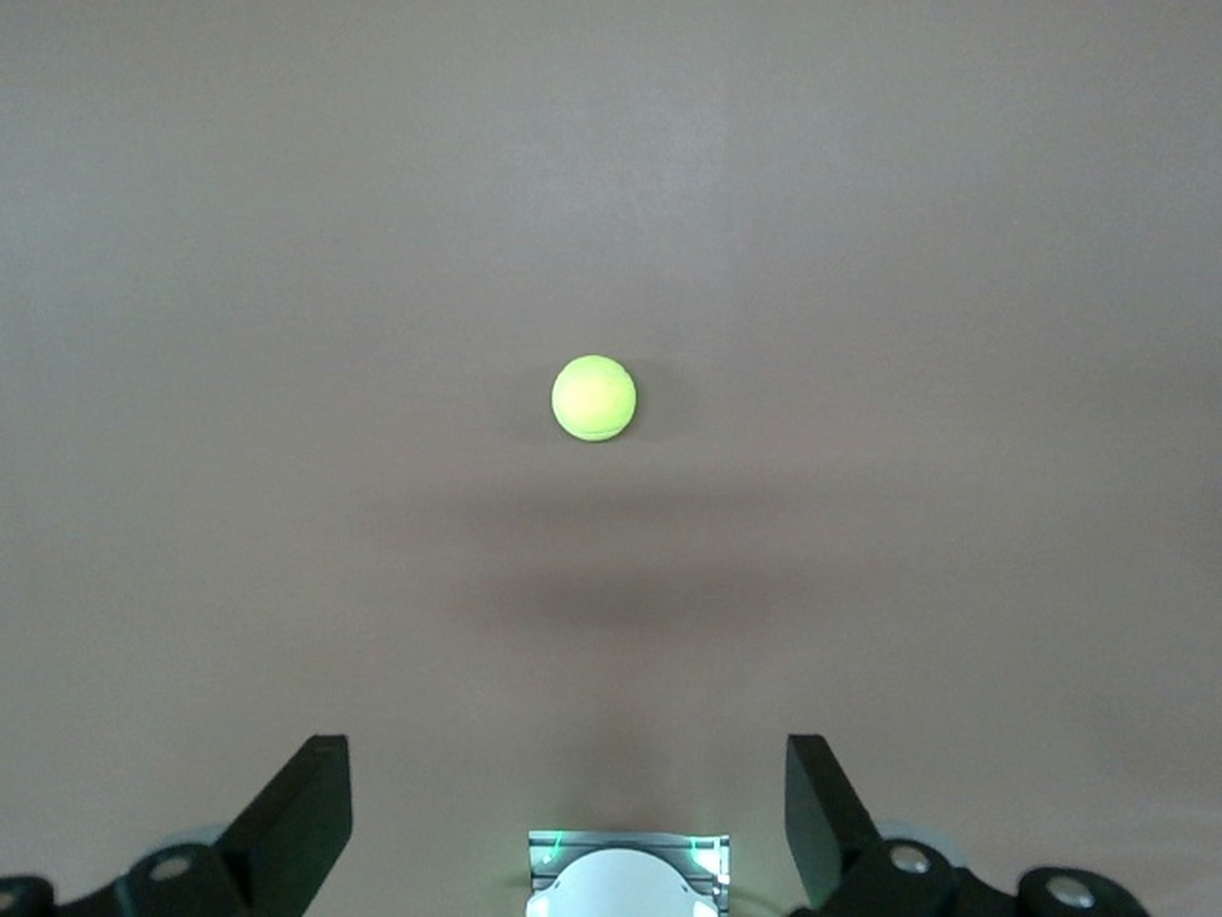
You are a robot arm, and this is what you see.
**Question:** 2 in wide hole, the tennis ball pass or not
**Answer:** No.

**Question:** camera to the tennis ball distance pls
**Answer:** 21.8 in.

